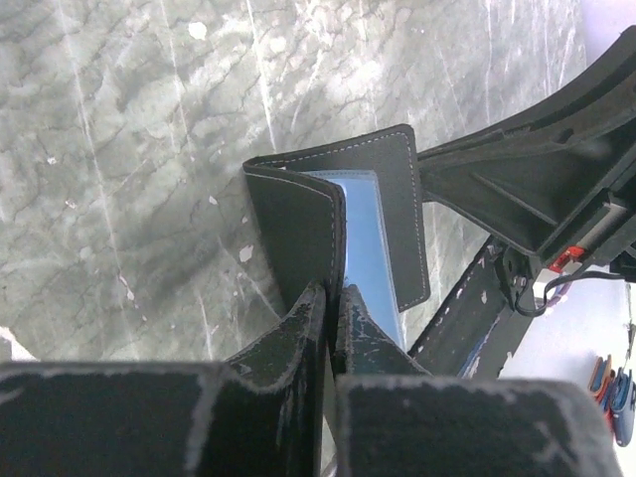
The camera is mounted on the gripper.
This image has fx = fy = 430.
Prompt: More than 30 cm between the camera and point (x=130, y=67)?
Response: no

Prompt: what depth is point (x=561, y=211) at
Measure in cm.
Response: 19.4 cm

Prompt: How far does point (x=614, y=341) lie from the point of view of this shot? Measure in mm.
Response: 705 mm

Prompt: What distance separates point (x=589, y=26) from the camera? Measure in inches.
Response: 20.5 in

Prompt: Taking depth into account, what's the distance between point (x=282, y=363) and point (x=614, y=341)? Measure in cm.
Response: 83.2 cm

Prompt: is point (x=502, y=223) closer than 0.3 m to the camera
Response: yes

